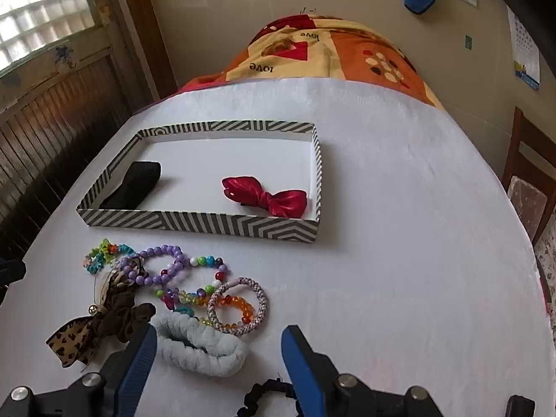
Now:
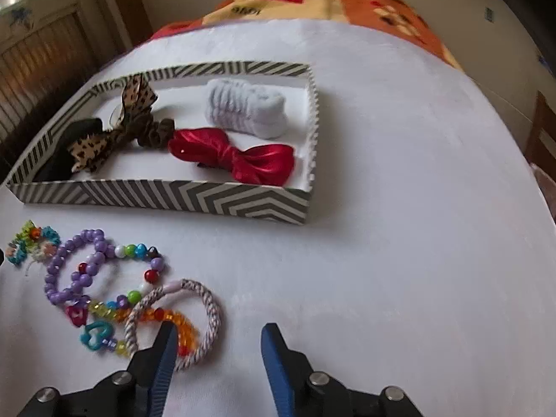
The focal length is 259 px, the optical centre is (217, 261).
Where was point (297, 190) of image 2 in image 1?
[310, 220]
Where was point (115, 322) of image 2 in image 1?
[194, 307]
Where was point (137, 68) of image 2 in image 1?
[176, 119]
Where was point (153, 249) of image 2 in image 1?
[219, 259]
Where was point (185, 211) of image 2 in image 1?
[237, 235]
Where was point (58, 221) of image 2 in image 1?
[130, 240]
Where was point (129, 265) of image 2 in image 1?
[200, 271]
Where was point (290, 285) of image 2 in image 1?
[308, 279]
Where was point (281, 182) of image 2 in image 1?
[299, 215]
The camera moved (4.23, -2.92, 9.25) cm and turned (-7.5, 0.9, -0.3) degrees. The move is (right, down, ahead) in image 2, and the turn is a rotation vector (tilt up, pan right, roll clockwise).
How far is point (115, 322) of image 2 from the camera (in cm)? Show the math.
Match in image 1: (194, 307)
Lens distortion: too large to triangulate
Estimated depth ≈ 16.1 cm
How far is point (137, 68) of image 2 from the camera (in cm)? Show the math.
Match in image 1: (176, 119)
Lens distortion: too large to triangulate
Estimated depth ≈ 33.7 cm
